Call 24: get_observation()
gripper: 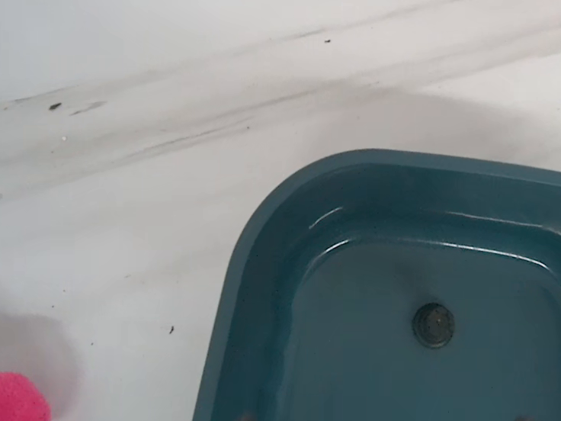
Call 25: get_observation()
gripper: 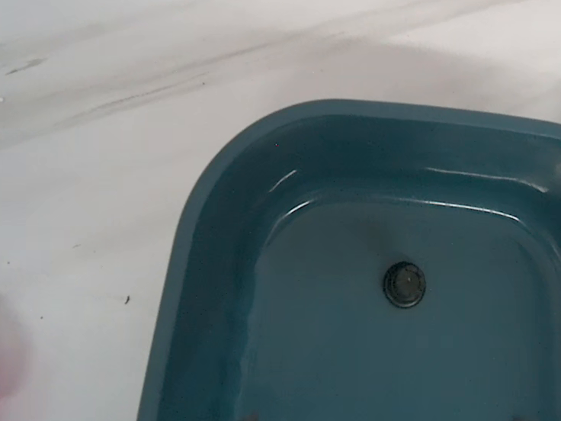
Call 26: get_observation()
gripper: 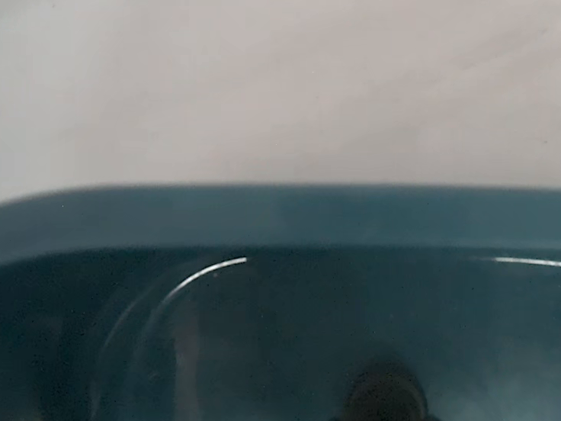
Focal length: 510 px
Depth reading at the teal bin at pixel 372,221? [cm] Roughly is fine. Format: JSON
{"estimate_cm": 5}
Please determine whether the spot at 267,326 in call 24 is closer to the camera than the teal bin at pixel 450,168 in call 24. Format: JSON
{"estimate": false}
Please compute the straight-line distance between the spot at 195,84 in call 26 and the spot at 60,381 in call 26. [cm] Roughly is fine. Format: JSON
{"estimate_cm": 6}
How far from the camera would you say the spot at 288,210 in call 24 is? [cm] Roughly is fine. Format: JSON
{"estimate_cm": 19}
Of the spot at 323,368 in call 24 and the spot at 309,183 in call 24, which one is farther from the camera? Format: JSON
{"estimate": "spot at 323,368 in call 24"}
